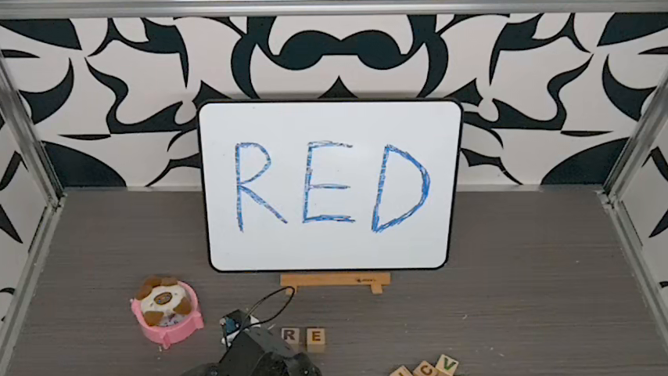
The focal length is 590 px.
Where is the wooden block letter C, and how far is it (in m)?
(425, 373), 0.938 m
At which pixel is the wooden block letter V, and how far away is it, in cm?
(446, 367), 94.8 cm
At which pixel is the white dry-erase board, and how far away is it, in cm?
(287, 184), 97.1 cm
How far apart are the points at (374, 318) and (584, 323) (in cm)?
37.5
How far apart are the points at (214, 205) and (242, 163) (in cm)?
8.6
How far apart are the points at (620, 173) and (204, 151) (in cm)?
85.4
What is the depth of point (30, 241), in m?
1.205
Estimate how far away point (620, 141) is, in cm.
119.3
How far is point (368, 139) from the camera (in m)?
0.946
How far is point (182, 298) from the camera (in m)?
0.981
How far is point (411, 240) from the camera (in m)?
1.010
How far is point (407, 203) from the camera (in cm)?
99.1
